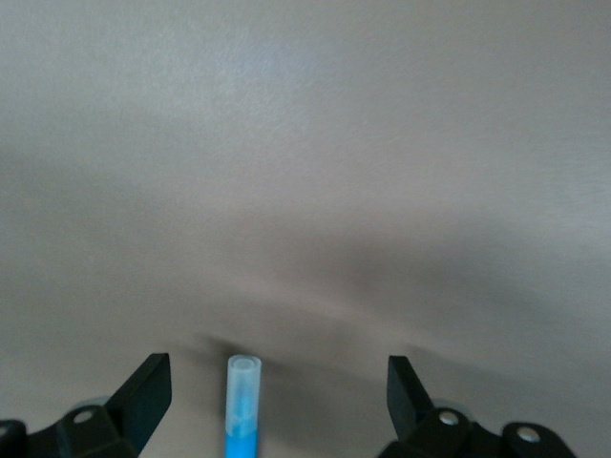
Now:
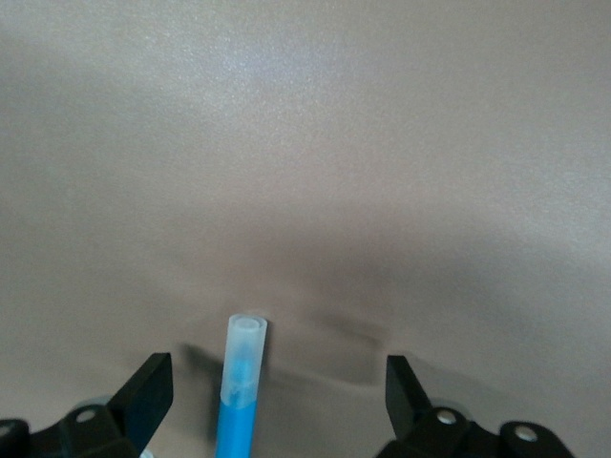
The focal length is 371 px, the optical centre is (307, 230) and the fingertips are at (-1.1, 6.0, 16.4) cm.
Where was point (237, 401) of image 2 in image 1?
[239, 432]
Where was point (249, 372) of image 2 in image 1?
[248, 406]
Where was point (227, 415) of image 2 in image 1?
[231, 442]
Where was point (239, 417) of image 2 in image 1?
[241, 443]
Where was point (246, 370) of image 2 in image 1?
[246, 405]
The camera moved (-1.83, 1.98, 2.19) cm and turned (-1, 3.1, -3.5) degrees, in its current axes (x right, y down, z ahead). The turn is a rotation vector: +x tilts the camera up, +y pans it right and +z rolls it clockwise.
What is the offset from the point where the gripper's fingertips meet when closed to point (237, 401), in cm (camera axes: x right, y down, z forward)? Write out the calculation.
In image 1: (239, 432)
Lens distortion: small
With the camera's turn undone = (239, 432) rotated by (1, -3.1, 3.5) degrees = (207, 421)
Parallax in x = 207 − 237 = -30 px
Pixels from centre = 207 − 307 = -100 px
Depth = (focal length × move right − pixels from centre × move ahead) ÷ parallax = (371 × (-1.83) − (-100) × 2.19) ÷ (-30) = (-678.93 − (-219)) ÷ (-30) = -459.93 ÷ (-30) = 15.3 cm
Right of the camera = (x − centre x) × depth ÷ focal length = (237 − 307) × 15.3 ÷ 371 = -2.9 cm
Down from the camera = (y − centre y) × depth ÷ focal length = (401 − 230) × 15.3 ÷ 371 = 7.1 cm
From the fingertips = (right, down, depth) − fingertips = (-2.9, 7.1, 15.3) − (-1.1, 6.0, 16.4) = (-1.8, 1.1, -1.1) cm
Between the fingers? yes
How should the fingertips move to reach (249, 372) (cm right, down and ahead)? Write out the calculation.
In image 1: (248, 406)
Lens distortion: small
With the camera's turn undone = (248, 406) rotated by (1, -3.1, 3.5) degrees = (217, 395)
Parallax in x = 217 − 249 = -32 px
Pixels from centre = 217 − 307 = -90 px
Depth = (focal length × move right − pixels from centre × move ahead) ÷ parallax = (371 × (-1.83) − (-90) × 2.19) ÷ (-32) = (-678.93 − (-197.1)) ÷ (-32) = -481.83 ÷ (-32) = 15.1 cm
Right of the camera = (x − centre x) × depth ÷ focal length = (249 − 307) × 15.1 ÷ 371 = -2.4 cm
Down from the camera = (y − centre y) × depth ÷ focal length = (372 − 230) × 15.1 ÷ 371 = 5.8 cm
From the fingertips = (right, down, depth) − fingertips = (-2.4, 5.8, 15.1) − (-1.1, 6.0, 16.4) = (-1.3, -0.2, -1.3) cm
Between the fingers? yes
